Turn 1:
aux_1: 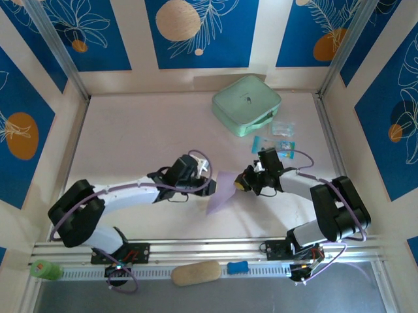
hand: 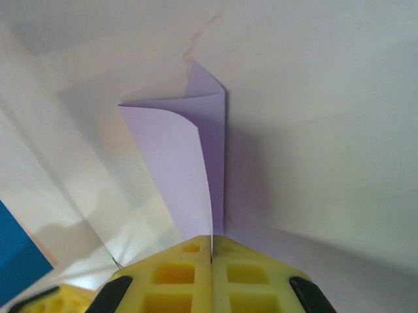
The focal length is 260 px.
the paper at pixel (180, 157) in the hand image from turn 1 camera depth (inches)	4.8
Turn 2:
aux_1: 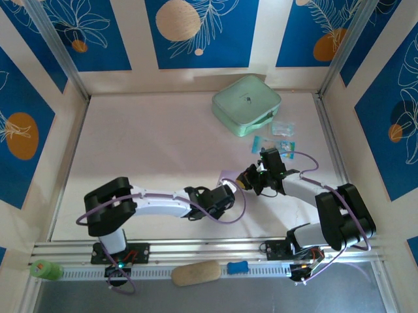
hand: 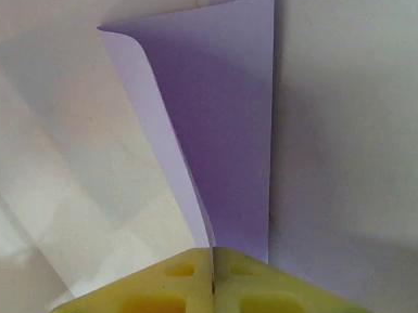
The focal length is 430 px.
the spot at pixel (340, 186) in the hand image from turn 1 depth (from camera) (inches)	2.8
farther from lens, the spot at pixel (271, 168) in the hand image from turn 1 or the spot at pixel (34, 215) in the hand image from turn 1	spot at pixel (34, 215) in the hand image from turn 1
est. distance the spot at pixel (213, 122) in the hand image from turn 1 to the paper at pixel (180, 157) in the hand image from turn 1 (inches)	1.4
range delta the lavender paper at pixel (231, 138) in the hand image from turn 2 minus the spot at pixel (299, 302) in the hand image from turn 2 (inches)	1.6
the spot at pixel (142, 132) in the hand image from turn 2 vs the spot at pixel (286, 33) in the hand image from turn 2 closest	spot at pixel (286, 33) in the hand image from turn 2
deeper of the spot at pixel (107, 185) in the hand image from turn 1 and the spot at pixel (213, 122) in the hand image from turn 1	spot at pixel (107, 185) in the hand image from turn 1
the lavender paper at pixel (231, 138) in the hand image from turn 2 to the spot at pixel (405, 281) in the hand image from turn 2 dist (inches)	2.2
